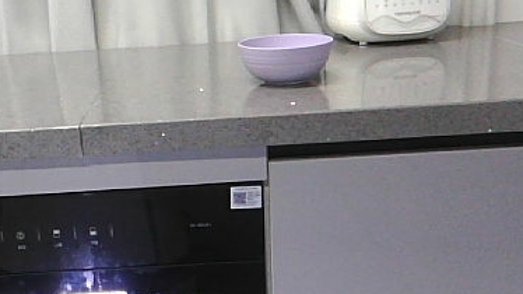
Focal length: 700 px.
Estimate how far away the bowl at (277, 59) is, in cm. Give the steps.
Actual size ≈ 11.6 cm
Edges: (242, 59), (327, 59)
Size in pixels = 327 − 242 = 85 px
Distance from the camera = focal length × actual size ÷ size in pixels = 700 × 11.6 ÷ 85 = 95.5 cm
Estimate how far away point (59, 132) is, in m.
0.84
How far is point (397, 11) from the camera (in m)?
1.22
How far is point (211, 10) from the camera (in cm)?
144.7
